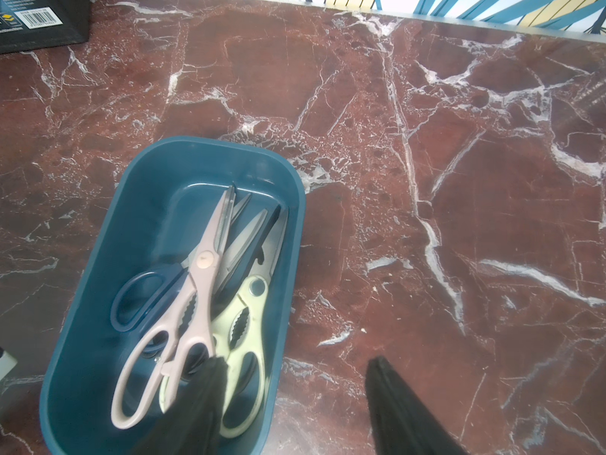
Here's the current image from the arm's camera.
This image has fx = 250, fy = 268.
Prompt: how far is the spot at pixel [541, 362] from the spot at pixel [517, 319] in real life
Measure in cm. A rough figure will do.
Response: 4 centimetres

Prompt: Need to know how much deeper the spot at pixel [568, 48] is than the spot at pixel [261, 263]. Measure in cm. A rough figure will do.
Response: 11 centimetres

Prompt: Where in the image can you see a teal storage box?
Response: [173, 143]

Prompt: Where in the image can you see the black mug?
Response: not in view

